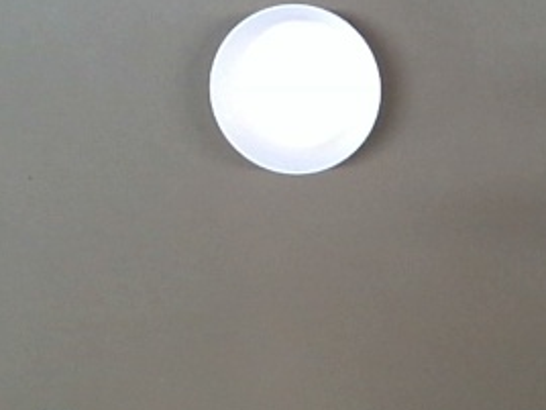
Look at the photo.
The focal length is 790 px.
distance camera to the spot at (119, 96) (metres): 0.615
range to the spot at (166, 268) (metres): 0.645
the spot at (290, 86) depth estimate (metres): 0.591
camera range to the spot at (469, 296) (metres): 0.618
